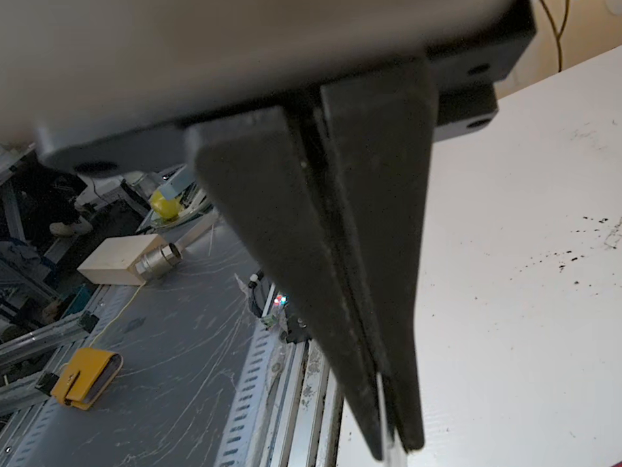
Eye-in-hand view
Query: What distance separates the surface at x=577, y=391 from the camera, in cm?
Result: Approximately 27 cm.
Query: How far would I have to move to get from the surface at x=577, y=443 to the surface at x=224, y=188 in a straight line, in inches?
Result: Approximately 11 in.
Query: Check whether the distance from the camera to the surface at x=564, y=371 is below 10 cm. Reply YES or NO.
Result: NO.
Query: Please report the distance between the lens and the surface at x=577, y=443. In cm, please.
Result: Approximately 25 cm.
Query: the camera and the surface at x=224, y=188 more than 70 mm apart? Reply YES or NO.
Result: YES.
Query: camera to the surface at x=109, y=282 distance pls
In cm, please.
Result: Approximately 91 cm.
